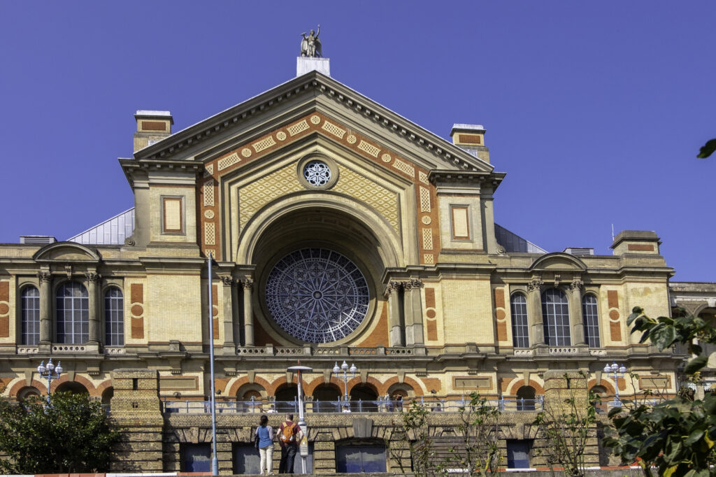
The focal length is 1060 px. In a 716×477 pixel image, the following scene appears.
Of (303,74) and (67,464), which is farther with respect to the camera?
(303,74)

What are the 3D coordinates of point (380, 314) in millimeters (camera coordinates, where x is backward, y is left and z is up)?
(-58750, -1257, -4197)

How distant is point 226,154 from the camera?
5700 centimetres

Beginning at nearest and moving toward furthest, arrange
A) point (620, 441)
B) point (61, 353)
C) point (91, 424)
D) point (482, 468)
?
point (620, 441), point (482, 468), point (91, 424), point (61, 353)

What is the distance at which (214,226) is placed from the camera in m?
55.5

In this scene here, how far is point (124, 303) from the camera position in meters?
53.7

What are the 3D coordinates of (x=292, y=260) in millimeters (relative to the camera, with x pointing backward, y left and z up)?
(-60281, 3711, -1250)

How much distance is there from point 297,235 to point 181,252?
7.81 metres

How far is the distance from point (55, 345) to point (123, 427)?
1570 cm

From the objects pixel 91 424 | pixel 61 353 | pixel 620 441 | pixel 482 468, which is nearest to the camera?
pixel 620 441

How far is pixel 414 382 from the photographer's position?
54594 millimetres

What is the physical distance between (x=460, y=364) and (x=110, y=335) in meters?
17.9

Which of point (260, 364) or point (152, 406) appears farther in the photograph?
point (260, 364)

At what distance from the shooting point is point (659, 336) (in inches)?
344

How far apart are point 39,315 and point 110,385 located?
506cm

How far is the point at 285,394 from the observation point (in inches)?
2167

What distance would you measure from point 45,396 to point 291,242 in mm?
17059

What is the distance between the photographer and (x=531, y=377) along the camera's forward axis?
5625cm

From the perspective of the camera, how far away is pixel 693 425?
844cm

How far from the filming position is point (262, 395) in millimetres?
53312

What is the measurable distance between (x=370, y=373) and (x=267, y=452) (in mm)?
23750

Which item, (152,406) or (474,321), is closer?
(152,406)

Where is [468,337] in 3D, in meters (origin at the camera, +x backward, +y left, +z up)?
(-55.53, -5.79, -5.17)
